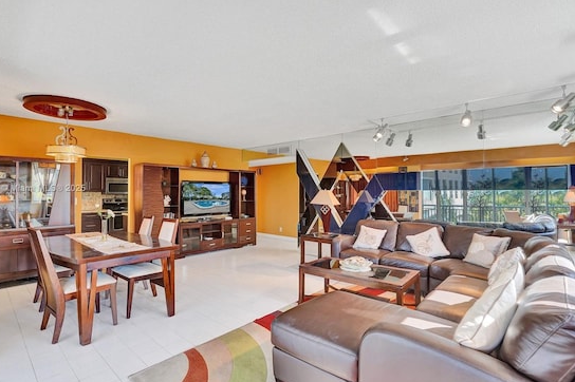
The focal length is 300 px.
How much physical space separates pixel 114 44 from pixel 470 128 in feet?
15.0

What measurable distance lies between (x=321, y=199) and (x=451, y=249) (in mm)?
2041

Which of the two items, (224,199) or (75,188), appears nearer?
(75,188)

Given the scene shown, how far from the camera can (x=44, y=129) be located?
15.7ft

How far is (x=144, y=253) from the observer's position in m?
3.04

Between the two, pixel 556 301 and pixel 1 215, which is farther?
pixel 1 215

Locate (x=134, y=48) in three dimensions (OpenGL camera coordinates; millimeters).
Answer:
(-1211, 1137, -2378)

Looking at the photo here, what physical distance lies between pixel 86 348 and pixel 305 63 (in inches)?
121

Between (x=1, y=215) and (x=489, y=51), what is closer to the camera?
(x=489, y=51)

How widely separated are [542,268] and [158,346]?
2916mm

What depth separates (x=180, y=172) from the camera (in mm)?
6380

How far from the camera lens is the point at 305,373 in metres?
1.83

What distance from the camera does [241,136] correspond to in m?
6.05

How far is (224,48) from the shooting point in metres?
2.38

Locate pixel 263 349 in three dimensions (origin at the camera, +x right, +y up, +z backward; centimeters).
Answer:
(-20, -131, -249)

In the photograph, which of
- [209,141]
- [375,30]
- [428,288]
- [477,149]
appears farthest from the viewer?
[209,141]

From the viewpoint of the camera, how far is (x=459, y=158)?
15.1 ft

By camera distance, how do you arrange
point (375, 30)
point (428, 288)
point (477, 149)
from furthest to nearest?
point (477, 149), point (428, 288), point (375, 30)

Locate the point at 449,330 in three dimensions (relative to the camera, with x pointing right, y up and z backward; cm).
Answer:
(95, -82, -177)

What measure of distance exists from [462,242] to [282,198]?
5.13m

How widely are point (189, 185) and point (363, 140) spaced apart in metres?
3.66

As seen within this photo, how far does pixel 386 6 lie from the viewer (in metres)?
1.86

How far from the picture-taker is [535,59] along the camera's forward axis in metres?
2.57
